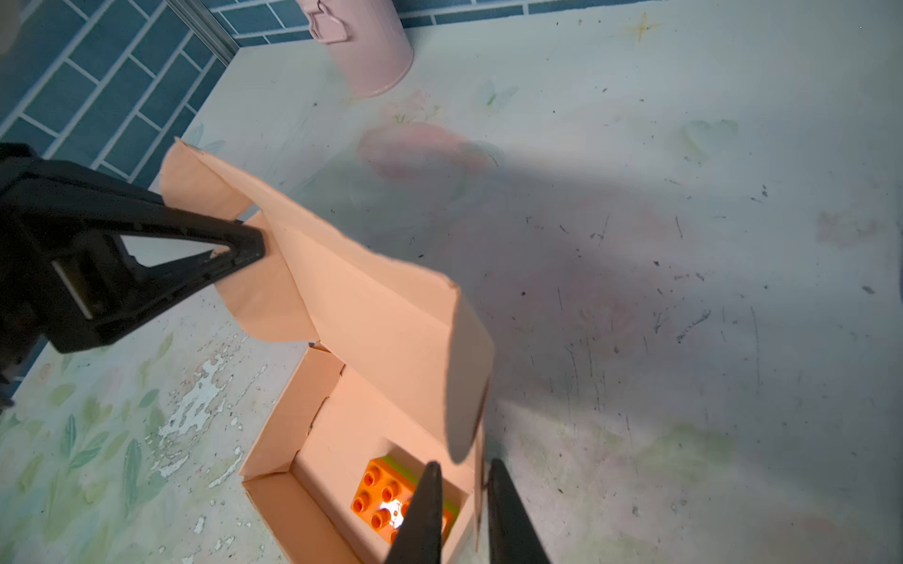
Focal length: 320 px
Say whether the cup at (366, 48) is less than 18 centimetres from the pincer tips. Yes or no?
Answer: No
